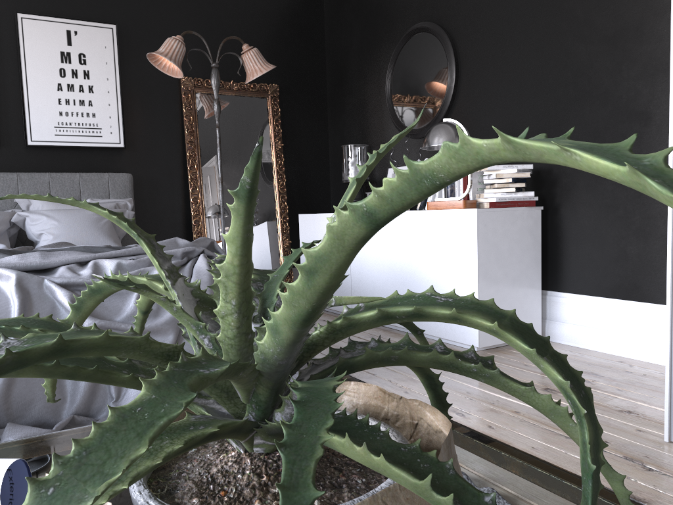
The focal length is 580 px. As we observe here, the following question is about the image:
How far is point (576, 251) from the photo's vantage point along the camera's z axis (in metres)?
3.65

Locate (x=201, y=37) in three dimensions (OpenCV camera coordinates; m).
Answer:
(-1.12, -1.88, 4.84)

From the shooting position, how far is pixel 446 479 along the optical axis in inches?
9.7

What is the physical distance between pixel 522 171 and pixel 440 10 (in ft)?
5.57

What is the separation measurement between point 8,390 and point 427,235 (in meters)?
2.56

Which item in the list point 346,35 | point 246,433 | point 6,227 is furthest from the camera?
point 346,35

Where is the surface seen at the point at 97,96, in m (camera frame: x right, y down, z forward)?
(-2.07, -1.45, 5.04)

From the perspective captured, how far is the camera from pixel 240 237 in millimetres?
282

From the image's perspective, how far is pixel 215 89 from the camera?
491 centimetres

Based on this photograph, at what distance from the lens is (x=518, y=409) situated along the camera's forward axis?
2.56 m

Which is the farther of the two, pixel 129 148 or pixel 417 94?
pixel 129 148

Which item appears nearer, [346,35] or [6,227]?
[6,227]

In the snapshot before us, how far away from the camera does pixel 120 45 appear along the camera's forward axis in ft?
16.9

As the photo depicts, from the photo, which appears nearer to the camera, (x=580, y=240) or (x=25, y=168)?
(x=580, y=240)

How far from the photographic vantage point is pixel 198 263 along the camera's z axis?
2943 millimetres

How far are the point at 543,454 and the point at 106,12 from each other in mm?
4974

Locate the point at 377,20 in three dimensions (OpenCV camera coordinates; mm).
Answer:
(374, -2222, 5307)

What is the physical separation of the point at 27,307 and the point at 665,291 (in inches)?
126

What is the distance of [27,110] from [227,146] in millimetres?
1704

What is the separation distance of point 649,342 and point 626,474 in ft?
5.11

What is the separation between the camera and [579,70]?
353 cm

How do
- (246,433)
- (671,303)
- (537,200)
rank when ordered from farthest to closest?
(537,200) > (671,303) > (246,433)

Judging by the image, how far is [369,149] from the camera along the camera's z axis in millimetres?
5575
